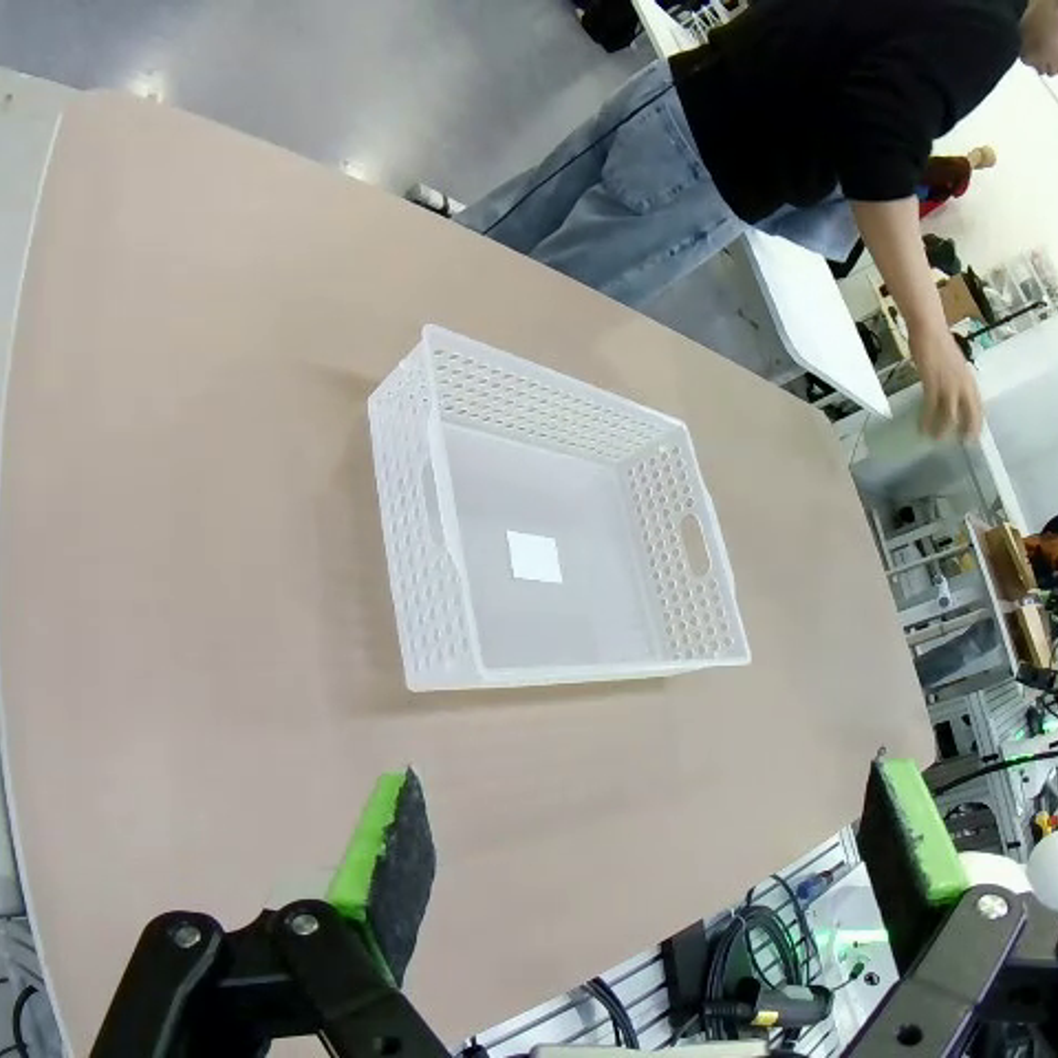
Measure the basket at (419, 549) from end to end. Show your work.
Real span ≈ 21.3 cm
Edge pixels: (535, 365), (578, 682)
Apparent span = √((578 - 535)² + (682 - 365)²) = 320 px
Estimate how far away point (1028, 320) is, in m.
4.458
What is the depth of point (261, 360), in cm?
43.5
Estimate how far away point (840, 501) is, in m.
1.149
